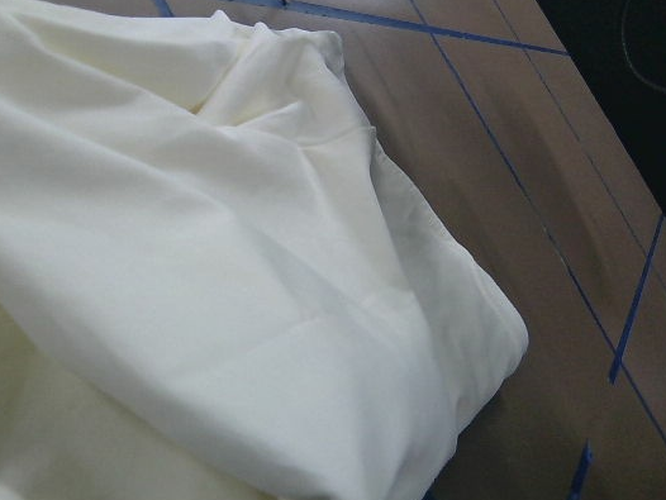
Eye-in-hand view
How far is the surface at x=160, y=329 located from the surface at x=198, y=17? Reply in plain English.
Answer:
Between the surface at x=160, y=329 and the surface at x=198, y=17, the distance is 21.8 centimetres.
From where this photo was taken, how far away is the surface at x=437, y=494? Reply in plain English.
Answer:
The image puts the surface at x=437, y=494 at a depth of 30.1 centimetres.
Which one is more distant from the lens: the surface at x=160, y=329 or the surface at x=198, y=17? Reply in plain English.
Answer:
For the surface at x=160, y=329 versus the surface at x=198, y=17, the deeper object is the surface at x=198, y=17.
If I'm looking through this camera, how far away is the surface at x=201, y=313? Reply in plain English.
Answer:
The estimated depth of the surface at x=201, y=313 from the camera is 18.7 centimetres.
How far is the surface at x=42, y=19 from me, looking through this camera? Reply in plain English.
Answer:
From the lens, the surface at x=42, y=19 is about 21.4 centimetres away.
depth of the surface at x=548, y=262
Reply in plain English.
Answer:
The distance from the camera to the surface at x=548, y=262 is 58.6 centimetres.
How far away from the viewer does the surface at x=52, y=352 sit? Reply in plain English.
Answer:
The surface at x=52, y=352 sits 16.3 centimetres from the camera.
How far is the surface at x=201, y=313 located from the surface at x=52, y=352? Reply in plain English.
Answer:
The surface at x=52, y=352 lies at a distance from the surface at x=201, y=313 of about 4.5 centimetres.
